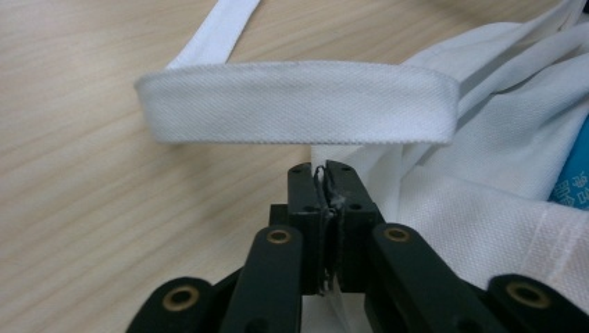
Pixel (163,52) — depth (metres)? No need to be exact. about 0.17 m
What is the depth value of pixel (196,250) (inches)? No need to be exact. about 5 in
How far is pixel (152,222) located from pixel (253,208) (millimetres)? about 41 mm
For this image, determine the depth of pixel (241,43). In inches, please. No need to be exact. about 7 in
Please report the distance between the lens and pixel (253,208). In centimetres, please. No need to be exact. about 13 cm
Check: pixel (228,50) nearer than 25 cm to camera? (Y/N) Y
